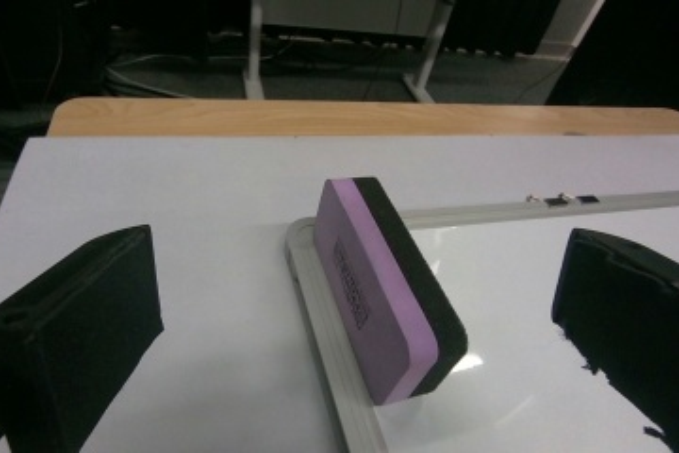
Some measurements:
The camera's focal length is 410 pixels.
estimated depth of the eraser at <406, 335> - 159mm
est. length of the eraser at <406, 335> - 109mm
